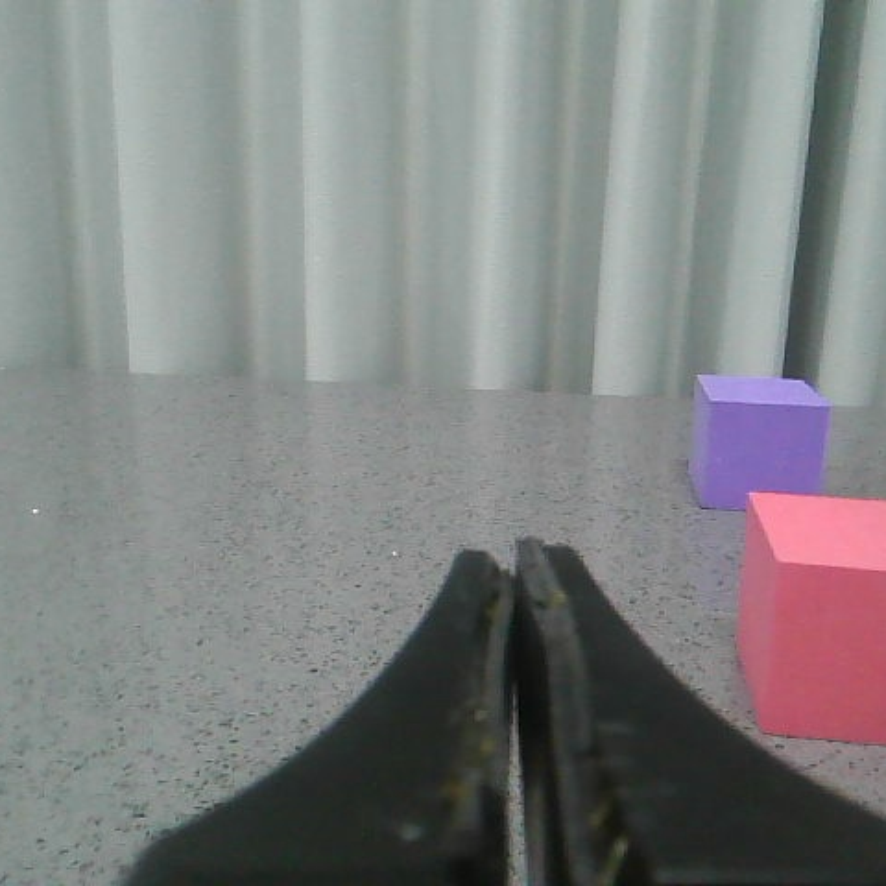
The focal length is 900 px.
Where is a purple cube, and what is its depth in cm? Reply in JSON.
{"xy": [761, 429], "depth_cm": 47.1}
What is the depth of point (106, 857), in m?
0.23
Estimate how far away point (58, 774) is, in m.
0.27
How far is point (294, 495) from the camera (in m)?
0.48
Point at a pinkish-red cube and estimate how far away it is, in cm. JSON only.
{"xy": [855, 589], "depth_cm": 27.7}
